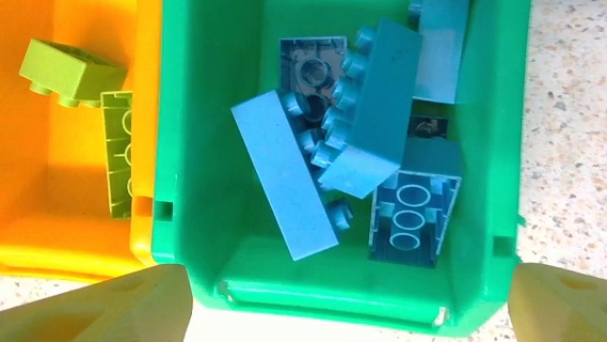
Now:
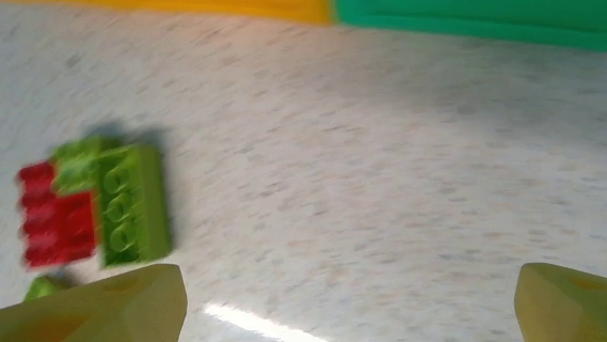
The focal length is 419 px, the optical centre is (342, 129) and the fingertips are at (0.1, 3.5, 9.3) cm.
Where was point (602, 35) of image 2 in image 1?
[431, 331]
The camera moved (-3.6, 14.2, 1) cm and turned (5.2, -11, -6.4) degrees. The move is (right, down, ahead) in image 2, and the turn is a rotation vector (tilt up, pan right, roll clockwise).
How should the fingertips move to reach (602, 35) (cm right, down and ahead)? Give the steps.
In image 1: (431, 331)
Lens distortion: small
Corrected for the turn = (431, 331) rotated by (-5.2, 11, 6.4) degrees = (498, 409)
Disparity in y = 409 - 35 = 374 px
Pixels from centre = 409 - 129 = 280 px
Depth = (focal length * move down - pixels from centre * move ahead) / disparity = (419 * 14.2 - 280 * 1) / 374 = (5949.8 - 280) / 374 = 5669.8 / 374 = 15.2 cm
Right of the camera = (x - centre x) * depth / focal length = (602 - 342) * 15.2 / 419 = 9.4 cm
Down from the camera = (y - centre y) * depth / focal length = (35 - 129) * 15.2 / 419 = -3.4 cm
From the fingertips = (right, down, depth) - fingertips = (9.4, -3.4, 15.2) - (0.1, 3.5, 9.3) = (9.3, -6.9, 5.9) cm
Between the fingers? no
